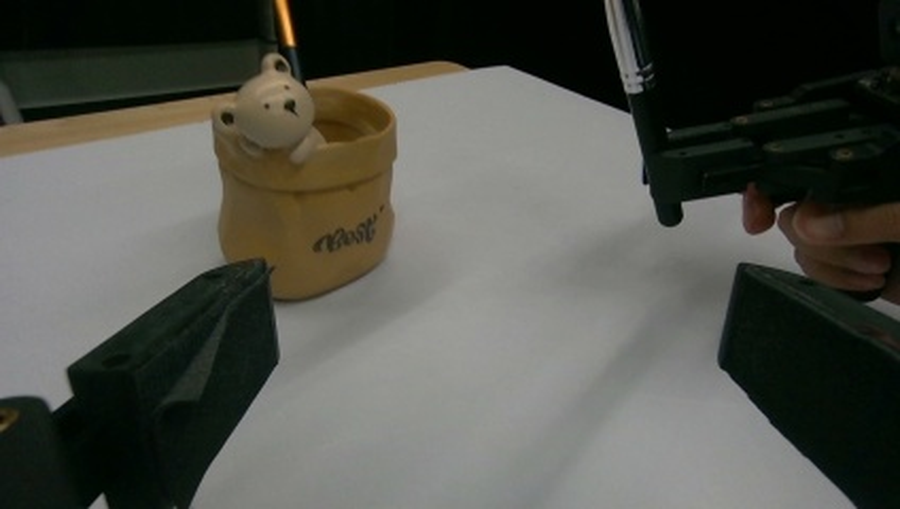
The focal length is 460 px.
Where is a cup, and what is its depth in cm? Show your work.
Position in the image: (302, 208)
Endpoints: (221, 177), (391, 177)
Apparent size = 391 − 221 = 170 px
Actual size ≈ 7.2 cm
Distance from the camera = focal length × actual size ÷ apparent size = 460 × 7.2 ÷ 170 = 19.5 cm
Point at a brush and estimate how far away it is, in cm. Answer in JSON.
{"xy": [633, 64], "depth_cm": 18.2}
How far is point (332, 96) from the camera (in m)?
0.23
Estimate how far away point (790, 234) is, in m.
0.22
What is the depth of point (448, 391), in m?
0.19
